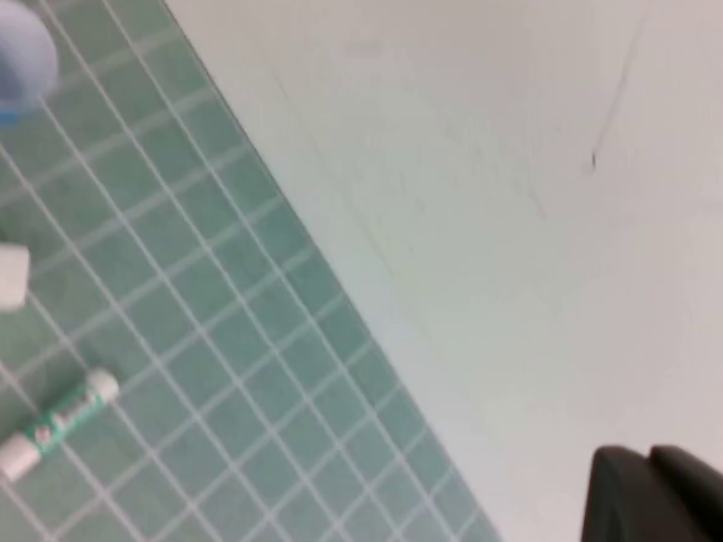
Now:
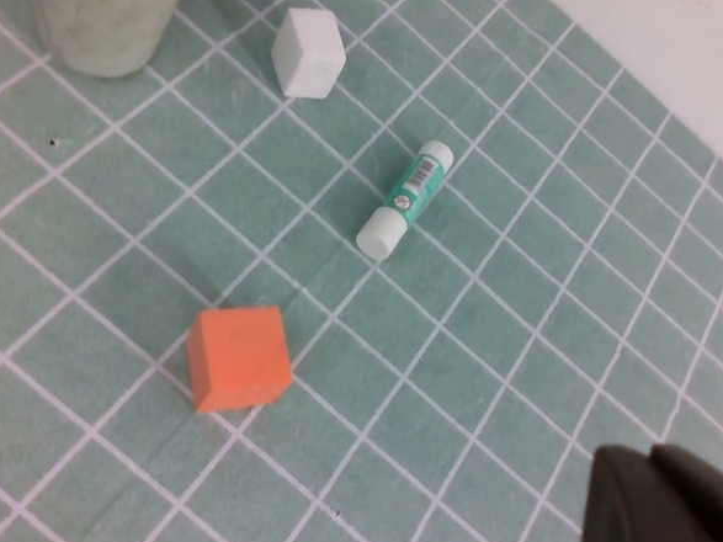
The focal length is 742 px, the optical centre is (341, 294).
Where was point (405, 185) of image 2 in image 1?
[53, 415]
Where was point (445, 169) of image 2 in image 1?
[105, 399]
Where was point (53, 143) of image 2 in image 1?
out of view
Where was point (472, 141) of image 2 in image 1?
[157, 359]
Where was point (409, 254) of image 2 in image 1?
[45, 470]
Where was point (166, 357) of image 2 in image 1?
out of view
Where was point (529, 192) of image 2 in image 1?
[196, 413]
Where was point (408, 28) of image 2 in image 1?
[132, 236]
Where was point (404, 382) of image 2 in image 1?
out of view
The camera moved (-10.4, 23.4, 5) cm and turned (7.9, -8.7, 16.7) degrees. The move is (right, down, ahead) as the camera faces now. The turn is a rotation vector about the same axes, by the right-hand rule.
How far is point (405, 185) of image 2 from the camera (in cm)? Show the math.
Same point in image 1: (53, 415)
Lens distortion: small
Corrected for the turn = (53, 415) rotated by (-7.9, 8.7, -16.7) degrees = (227, 577)
Shift in y = 577 - 185 = 392 px
Pixels from centre = 577 - 294 = 283 px
Depth = (focal length × move down - pixels from centre × move ahead) / shift = (742 × 23.4 - 283 × 5) / 392 = (17362.8 - 1415) / 392 = 15947.8 / 392 = 40.7 cm
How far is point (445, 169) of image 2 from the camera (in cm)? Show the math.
Same point in image 1: (105, 399)
Lens distortion: small
Corrected for the turn = (105, 399) rotated by (-7.9, 8.7, -16.7) degrees = (271, 548)
Shift in y = 548 - 169 = 379 px
Pixels from centre = 548 - 294 = 254 px
Depth = (focal length × move down - pixels from centre × move ahead) / shift = (742 × 23.4 - 254 × 5) / 379 = (17362.8 - 1270) / 379 = 16092.8 / 379 = 42.5 cm
